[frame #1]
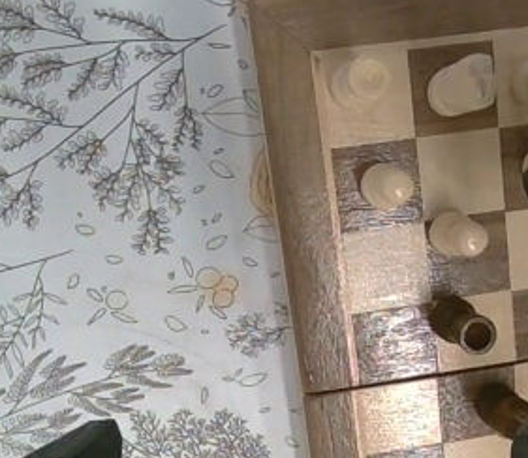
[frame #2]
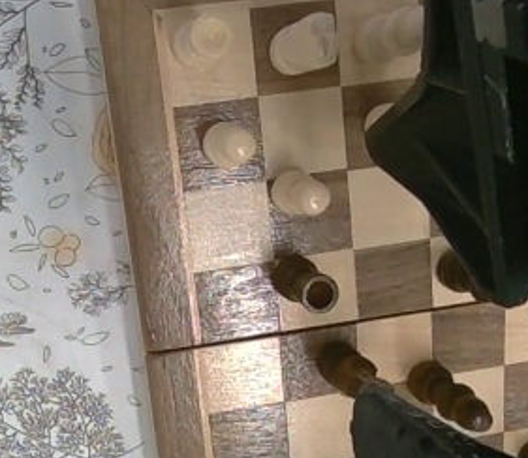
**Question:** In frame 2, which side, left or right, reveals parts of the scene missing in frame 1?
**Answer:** right

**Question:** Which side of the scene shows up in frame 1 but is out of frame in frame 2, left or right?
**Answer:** left

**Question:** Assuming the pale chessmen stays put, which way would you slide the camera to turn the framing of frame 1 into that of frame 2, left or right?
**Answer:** right

